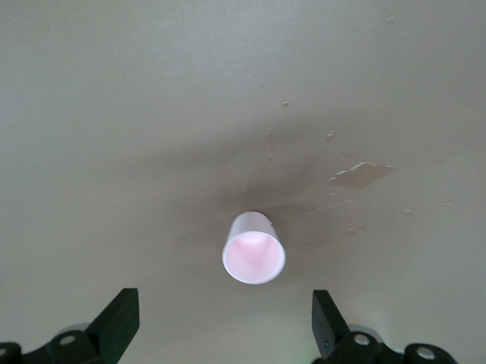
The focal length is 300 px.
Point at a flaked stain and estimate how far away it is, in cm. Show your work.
Position in the image: (364, 174)
Edge pixels: (356, 164), (366, 186)
Span in the image = √((366 − 356)² + (186 − 164)²) = 24 px
Actual span ≈ 3.6 cm
Distance = focal length × actual span / span in the image = 300 × 3.6 / 24 = 45.0 cm
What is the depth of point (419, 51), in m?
0.365
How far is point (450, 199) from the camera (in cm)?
43.5
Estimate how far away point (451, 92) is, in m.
0.383
